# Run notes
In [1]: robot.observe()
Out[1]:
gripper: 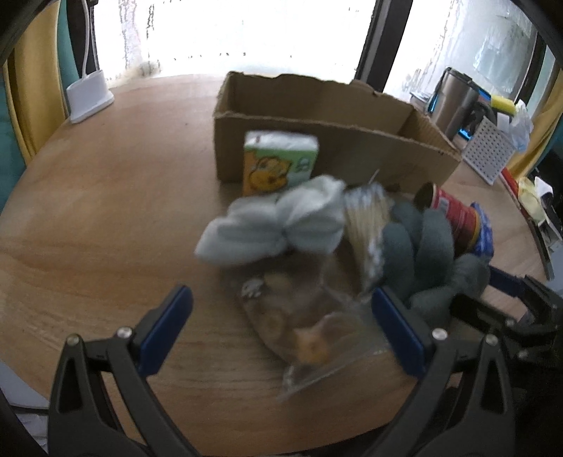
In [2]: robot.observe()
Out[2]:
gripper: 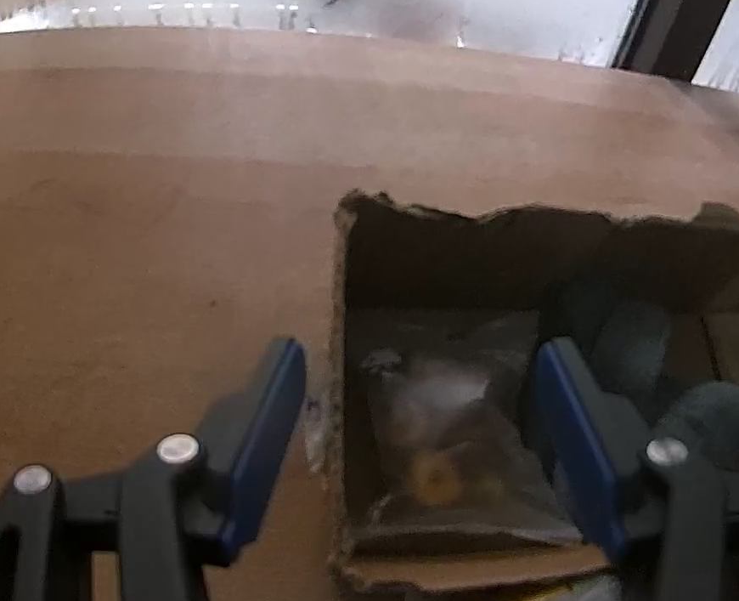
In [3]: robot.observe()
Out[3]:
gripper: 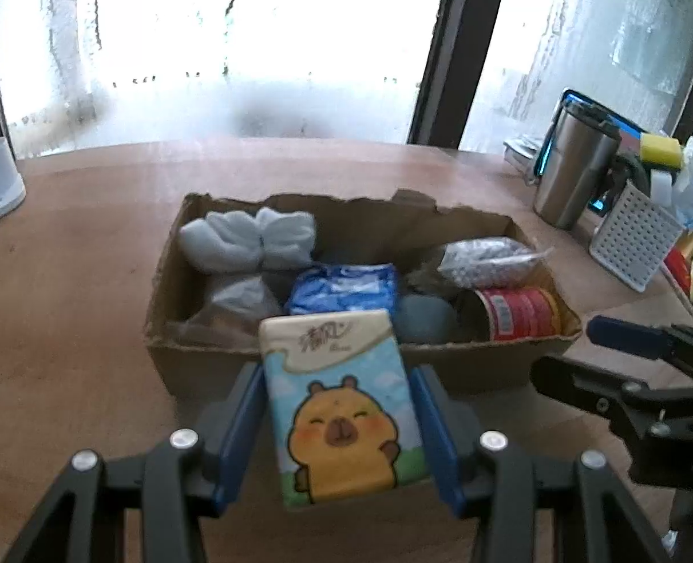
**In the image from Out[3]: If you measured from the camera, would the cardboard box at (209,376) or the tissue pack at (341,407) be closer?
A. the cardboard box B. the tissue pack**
B

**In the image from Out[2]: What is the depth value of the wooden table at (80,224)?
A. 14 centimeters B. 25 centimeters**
B

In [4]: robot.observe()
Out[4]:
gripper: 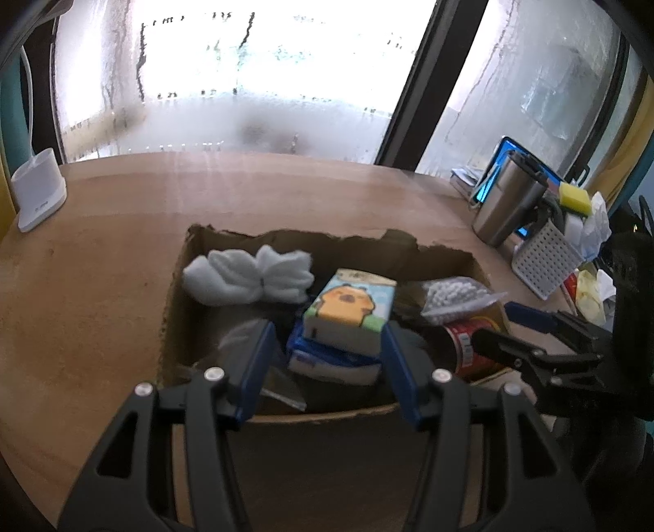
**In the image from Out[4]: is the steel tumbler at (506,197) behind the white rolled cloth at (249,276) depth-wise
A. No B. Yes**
B

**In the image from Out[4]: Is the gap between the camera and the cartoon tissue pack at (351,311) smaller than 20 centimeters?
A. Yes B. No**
A

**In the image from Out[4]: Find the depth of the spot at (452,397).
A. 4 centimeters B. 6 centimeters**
B

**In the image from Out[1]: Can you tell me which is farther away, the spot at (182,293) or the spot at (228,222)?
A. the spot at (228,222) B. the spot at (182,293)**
A

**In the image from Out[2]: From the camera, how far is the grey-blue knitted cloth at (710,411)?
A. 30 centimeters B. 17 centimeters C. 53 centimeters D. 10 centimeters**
B

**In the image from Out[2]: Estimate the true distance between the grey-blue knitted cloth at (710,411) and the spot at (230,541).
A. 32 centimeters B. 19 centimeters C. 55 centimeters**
B

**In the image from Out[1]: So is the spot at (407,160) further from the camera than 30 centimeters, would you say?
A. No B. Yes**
A

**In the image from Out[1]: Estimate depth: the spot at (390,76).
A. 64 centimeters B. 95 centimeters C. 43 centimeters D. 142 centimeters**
C

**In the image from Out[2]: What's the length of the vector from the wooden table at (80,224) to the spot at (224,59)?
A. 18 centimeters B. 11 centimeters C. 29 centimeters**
A

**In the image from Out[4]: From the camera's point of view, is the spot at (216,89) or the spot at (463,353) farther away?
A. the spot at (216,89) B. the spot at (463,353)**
A

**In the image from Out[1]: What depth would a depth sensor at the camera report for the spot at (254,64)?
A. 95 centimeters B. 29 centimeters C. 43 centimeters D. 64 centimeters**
C

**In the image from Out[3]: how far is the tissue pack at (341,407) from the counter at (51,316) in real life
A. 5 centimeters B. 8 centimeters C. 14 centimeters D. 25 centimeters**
D

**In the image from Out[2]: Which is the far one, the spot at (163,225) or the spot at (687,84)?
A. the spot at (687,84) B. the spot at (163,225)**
A

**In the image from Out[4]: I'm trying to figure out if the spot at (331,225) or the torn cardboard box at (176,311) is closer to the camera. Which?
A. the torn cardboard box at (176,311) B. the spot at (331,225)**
A

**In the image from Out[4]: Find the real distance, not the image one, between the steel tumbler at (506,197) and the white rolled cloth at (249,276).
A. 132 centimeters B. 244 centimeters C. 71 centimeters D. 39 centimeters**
D

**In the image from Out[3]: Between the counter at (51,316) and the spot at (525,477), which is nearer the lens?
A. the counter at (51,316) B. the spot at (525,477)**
B

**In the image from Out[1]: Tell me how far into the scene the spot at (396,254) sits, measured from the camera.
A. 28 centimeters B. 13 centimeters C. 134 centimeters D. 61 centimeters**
B

